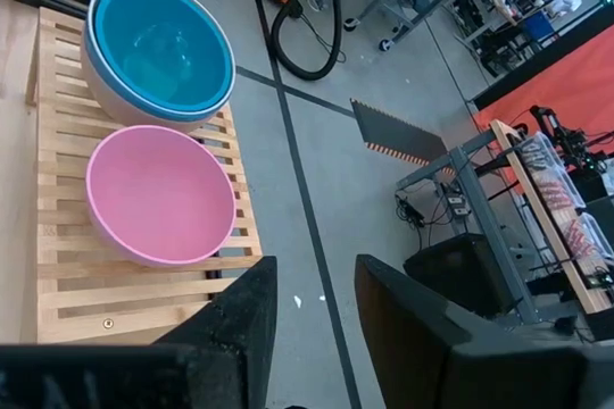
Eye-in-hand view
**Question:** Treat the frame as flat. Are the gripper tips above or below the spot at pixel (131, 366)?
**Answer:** In the frame, the gripper tips are above the spot at pixel (131, 366).

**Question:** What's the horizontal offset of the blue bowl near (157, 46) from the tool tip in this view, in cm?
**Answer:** Measured left/right from the fingertips, the blue bowl near (157, 46) sits 16.0 centimetres to the left.

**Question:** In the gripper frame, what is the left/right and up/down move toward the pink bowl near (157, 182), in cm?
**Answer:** Aligning the claw with the pink bowl near (157, 182) in the tool frame takes 13.8 centimetres to the left and 5.4 centimetres down.

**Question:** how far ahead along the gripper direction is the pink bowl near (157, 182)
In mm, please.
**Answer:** In the gripper's forward direction, the gap from the tips to the pink bowl near (157, 182) measures 269 millimetres.

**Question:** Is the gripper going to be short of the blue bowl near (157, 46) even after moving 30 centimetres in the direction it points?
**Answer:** yes

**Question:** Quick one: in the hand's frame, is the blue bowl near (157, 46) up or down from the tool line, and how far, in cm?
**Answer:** The gripper's vertical error to the blue bowl near (157, 46), expressed in its own frame, is 8.3 centimetres up.

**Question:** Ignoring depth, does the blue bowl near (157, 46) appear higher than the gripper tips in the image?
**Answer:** Yes.

